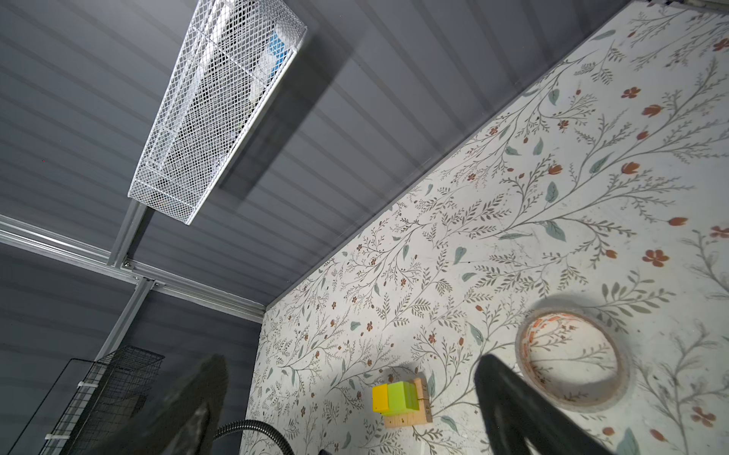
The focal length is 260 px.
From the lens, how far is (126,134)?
50.5cm

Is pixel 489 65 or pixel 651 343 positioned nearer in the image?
pixel 651 343

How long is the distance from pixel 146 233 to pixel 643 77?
1021 millimetres

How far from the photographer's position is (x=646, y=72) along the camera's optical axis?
1.071ft

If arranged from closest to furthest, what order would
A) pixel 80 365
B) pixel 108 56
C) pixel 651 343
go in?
1. pixel 651 343
2. pixel 108 56
3. pixel 80 365

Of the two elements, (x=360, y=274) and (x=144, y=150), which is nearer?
(x=144, y=150)

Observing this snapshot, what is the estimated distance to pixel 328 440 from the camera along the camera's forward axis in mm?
463

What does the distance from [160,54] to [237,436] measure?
2.935 feet

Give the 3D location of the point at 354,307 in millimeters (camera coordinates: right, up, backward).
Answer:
(5, -177, -564)

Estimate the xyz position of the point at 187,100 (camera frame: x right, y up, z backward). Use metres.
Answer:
(-0.283, 0.197, -0.441)

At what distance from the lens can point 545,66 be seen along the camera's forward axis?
0.464 m

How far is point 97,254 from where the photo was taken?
2.327 feet

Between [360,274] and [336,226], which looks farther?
[336,226]

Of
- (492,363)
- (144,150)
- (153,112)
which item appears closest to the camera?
(492,363)

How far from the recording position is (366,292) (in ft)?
1.823

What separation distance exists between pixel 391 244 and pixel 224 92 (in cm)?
41.3

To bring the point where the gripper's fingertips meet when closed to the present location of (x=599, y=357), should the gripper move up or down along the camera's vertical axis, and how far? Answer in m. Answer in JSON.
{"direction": "down", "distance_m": 0.075}

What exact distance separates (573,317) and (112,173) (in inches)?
33.18

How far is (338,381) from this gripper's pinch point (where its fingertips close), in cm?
47.8

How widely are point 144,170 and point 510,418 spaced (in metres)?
0.524

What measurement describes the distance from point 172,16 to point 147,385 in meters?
0.704

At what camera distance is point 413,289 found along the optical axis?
46.4 centimetres

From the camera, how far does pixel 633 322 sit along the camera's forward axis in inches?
9.65

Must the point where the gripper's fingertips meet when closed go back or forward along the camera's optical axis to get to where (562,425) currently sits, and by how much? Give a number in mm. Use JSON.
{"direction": "back", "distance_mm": 32}

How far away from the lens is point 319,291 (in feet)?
2.304

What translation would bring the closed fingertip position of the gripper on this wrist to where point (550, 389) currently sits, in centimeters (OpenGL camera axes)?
(21.1, -11.5, -17.5)

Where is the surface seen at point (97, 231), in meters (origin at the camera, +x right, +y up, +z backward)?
(-0.672, -0.023, -0.674)
